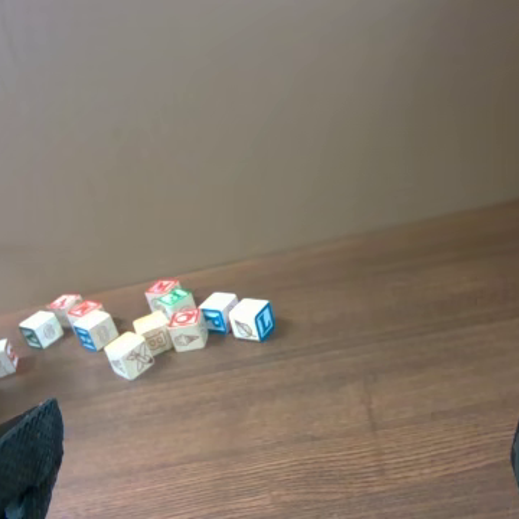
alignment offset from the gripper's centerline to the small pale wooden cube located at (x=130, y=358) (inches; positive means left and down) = [5.9, 7.7]
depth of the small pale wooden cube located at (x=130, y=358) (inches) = 17.3
